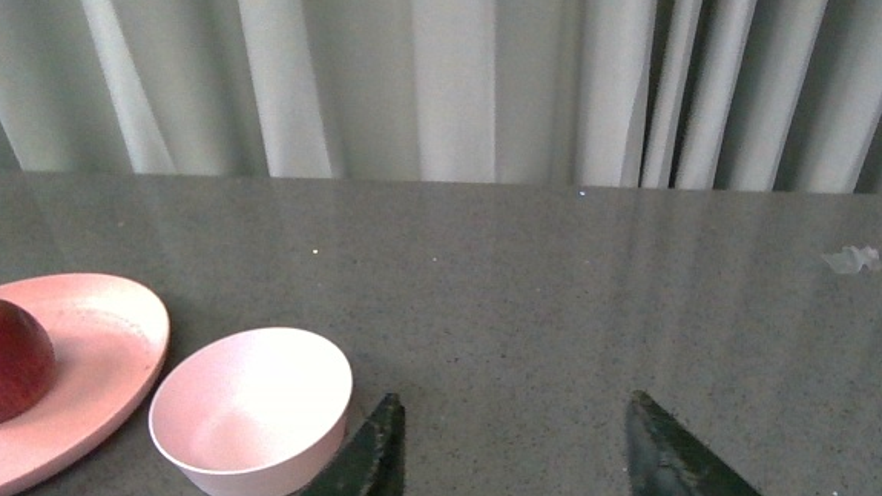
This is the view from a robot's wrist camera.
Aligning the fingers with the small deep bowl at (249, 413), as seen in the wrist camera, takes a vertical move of 21.8 cm down.
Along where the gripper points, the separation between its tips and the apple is 23.7 cm.
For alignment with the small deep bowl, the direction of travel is left.
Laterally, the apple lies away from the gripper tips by 30.1 cm to the left.
